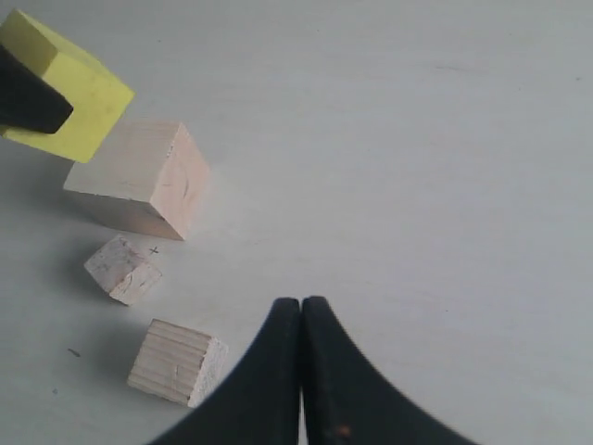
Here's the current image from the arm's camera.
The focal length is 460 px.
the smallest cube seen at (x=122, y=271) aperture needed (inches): 2.1
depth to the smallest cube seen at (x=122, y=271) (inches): 14.9
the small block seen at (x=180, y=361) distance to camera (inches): 13.0
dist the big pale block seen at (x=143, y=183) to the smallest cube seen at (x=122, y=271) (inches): 3.0
